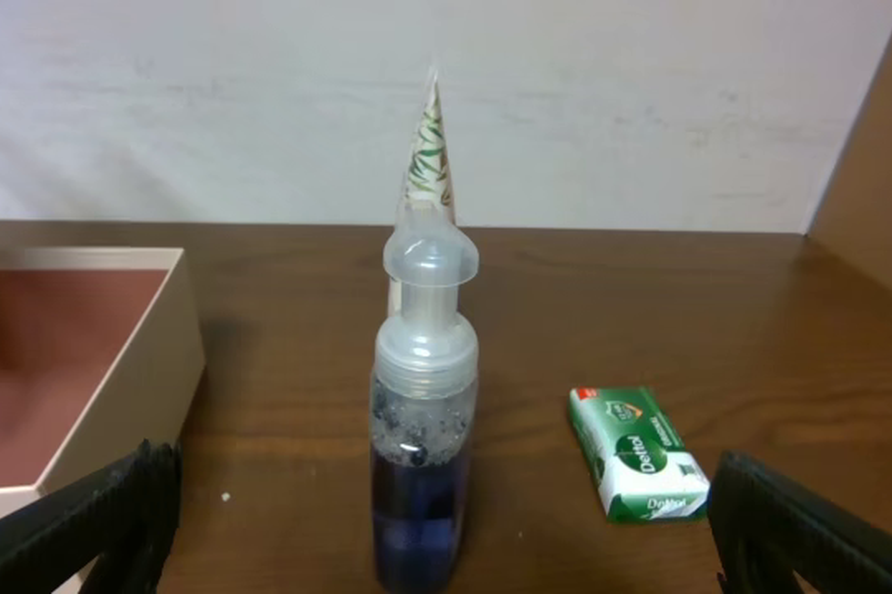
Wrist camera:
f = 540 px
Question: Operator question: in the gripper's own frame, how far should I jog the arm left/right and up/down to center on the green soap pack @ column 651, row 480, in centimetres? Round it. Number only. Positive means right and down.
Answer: (11, 14)

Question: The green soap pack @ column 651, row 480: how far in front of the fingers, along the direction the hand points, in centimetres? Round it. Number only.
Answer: 14

